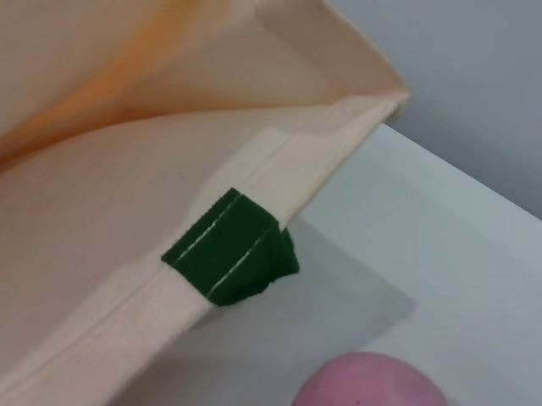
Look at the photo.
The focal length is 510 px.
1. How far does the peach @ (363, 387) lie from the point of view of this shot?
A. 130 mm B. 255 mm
B. 255 mm
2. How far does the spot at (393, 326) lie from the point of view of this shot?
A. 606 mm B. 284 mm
B. 284 mm
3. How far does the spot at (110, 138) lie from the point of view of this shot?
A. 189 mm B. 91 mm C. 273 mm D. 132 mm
C. 273 mm
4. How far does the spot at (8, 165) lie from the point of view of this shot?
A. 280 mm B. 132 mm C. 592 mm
A. 280 mm
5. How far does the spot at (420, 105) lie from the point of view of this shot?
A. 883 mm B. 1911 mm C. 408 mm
C. 408 mm
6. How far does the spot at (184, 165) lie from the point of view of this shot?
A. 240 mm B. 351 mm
A. 240 mm
